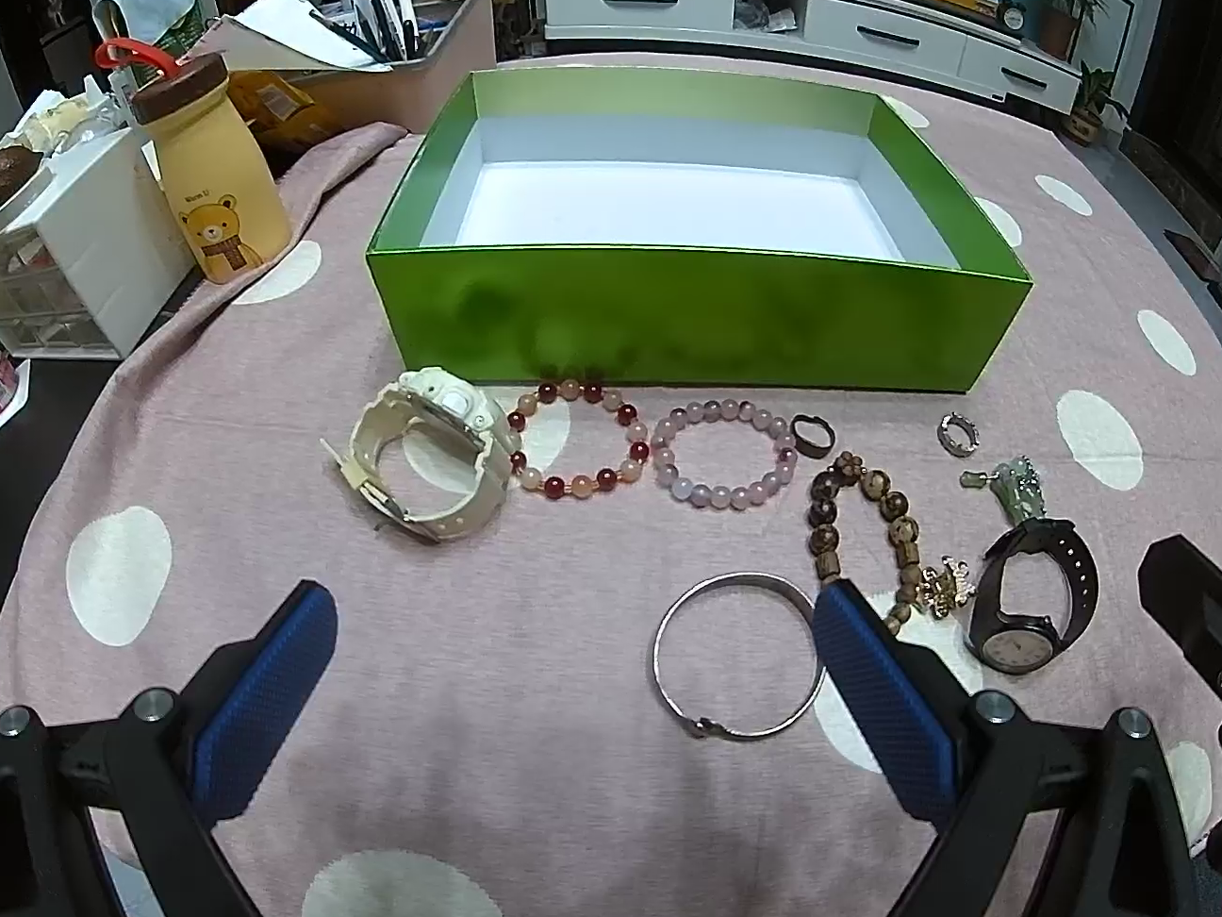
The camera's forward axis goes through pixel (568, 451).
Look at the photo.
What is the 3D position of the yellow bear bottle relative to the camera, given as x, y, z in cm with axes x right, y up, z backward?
-21.1, 14.5, -27.1
